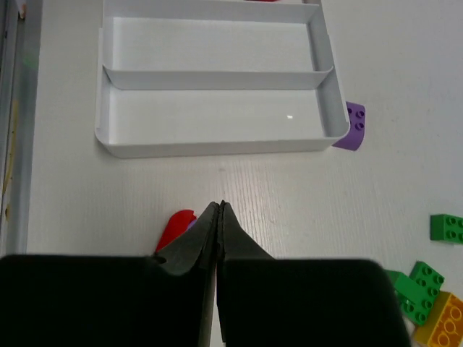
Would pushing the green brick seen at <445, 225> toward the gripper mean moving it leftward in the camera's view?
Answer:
yes
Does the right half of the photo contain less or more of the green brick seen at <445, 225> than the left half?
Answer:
more
